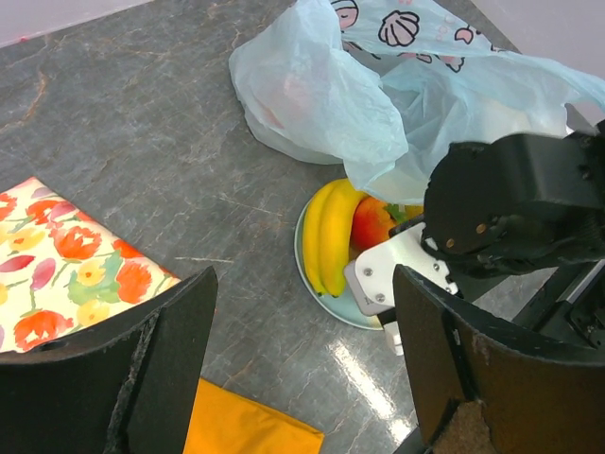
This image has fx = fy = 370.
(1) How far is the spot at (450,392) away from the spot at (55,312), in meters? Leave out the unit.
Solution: 0.397
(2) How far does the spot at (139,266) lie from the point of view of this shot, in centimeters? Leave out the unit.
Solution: 40.3
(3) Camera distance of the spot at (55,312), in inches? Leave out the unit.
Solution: 14.3
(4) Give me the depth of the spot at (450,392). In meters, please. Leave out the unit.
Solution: 0.090
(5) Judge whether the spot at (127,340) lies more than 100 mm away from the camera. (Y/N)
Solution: N.
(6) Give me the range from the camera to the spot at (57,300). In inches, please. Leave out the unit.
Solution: 14.4
